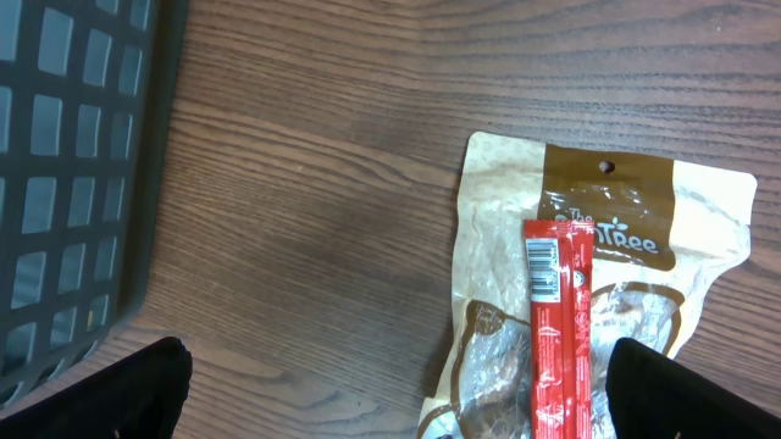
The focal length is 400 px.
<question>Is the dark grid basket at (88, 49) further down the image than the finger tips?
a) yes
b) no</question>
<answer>b</answer>
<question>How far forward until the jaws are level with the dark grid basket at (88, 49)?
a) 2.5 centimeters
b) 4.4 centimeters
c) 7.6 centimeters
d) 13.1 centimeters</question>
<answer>d</answer>
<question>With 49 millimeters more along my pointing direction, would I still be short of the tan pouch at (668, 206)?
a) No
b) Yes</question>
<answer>b</answer>
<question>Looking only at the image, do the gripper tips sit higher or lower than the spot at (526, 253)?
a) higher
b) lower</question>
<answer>b</answer>
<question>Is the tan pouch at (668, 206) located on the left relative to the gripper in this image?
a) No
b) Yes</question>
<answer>a</answer>
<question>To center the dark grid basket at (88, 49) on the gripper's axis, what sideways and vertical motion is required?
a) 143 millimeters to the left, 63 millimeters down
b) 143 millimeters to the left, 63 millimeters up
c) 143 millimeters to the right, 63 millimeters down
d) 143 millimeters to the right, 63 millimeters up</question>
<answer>b</answer>
